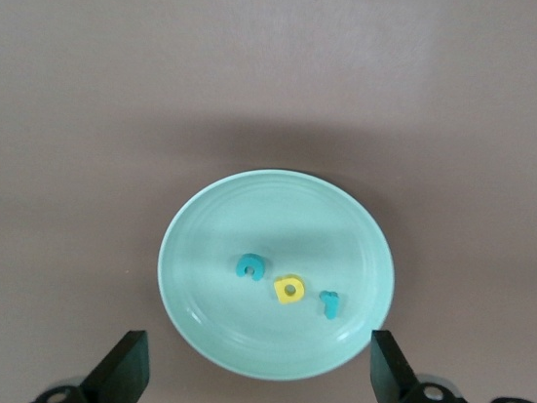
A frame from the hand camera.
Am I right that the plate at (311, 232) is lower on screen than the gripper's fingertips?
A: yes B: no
B: no

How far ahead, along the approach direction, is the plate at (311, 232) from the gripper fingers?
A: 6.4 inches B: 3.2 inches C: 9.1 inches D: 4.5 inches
A: 6.4 inches

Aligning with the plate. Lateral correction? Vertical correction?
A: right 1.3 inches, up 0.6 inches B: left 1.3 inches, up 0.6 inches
A: right 1.3 inches, up 0.6 inches

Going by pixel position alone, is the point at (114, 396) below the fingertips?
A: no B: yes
B: yes

